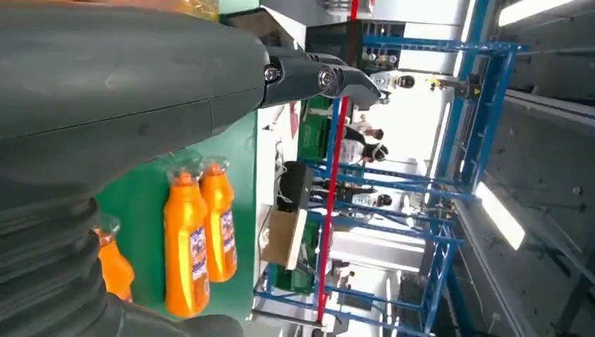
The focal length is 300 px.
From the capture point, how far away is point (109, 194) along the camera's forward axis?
438mm
